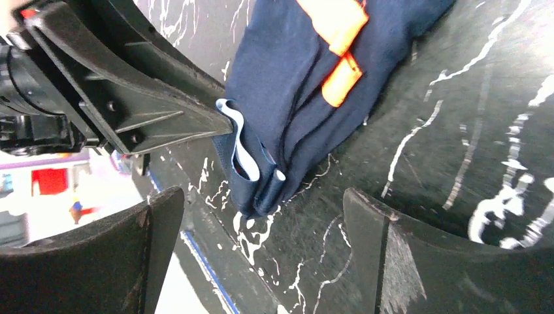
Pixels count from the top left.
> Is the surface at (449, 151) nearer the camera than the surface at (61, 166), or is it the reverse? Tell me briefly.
Looks like the surface at (449, 151).
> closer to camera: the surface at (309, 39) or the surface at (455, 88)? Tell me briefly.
The surface at (455, 88) is closer.
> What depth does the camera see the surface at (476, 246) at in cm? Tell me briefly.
About 6.8 cm.
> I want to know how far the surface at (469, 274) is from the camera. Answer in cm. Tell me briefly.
I'd estimate 5.4 cm.
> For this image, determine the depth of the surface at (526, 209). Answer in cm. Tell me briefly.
Roughly 10.7 cm.
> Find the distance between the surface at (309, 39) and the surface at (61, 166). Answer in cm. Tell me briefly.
96.0 cm or so.
